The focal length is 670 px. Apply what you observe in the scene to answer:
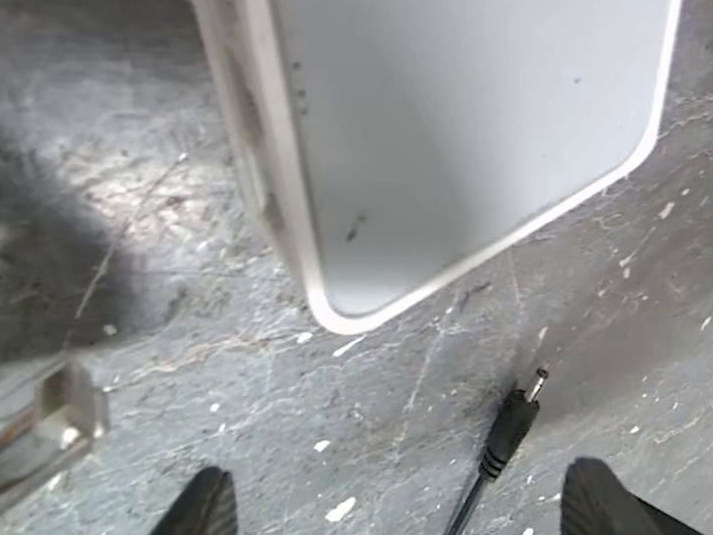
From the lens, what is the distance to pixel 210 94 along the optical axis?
9.2cm

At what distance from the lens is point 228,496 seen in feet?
0.33

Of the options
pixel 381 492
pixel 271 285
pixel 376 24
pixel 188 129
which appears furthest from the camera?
pixel 381 492

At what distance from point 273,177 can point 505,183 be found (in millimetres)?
38

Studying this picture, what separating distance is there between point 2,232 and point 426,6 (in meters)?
0.06

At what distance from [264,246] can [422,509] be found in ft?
0.38

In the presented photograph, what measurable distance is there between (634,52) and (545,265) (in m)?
0.07

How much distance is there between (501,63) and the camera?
8.5cm

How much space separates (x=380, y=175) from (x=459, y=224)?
2.0 centimetres

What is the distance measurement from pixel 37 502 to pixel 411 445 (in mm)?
87

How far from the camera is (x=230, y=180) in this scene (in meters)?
0.10

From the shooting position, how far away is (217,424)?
0.13 m

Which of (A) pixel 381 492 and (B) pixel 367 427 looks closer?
(B) pixel 367 427

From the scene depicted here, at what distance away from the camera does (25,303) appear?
3.82 inches

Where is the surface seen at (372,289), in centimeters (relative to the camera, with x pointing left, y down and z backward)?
(-0.3, 0.2, -9.8)

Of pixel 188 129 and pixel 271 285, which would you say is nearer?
pixel 188 129

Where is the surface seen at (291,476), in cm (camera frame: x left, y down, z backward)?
(1.3, 4.0, -15.7)

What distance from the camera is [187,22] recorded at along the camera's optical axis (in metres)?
0.08

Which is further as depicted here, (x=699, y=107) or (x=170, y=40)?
(x=699, y=107)

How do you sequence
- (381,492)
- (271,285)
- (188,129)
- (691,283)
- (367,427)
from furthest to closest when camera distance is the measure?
(691,283)
(381,492)
(367,427)
(271,285)
(188,129)

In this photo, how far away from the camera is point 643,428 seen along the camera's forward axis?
0.27 meters

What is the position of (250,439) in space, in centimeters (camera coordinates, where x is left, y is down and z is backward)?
(2.0, 3.0, -14.1)

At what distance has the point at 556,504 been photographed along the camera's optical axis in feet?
0.86
